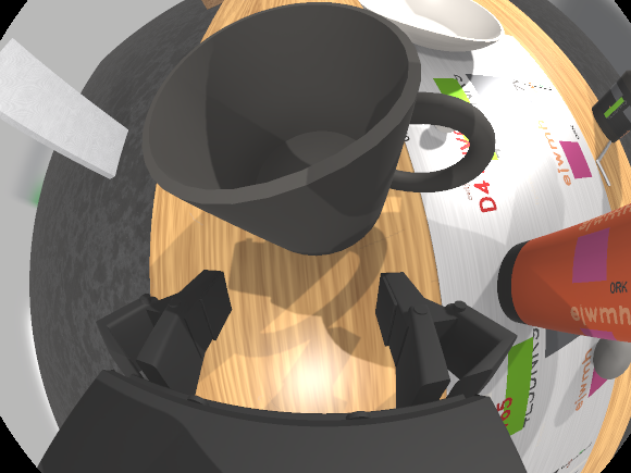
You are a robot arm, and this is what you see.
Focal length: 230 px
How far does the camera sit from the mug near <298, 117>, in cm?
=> 12.4cm.
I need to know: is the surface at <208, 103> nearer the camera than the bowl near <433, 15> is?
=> Yes.
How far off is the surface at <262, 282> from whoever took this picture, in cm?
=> 13.1cm.
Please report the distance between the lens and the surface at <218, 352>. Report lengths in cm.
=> 12.7cm.
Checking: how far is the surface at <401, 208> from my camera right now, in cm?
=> 12.5cm.
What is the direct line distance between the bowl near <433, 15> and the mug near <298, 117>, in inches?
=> 8.8in.
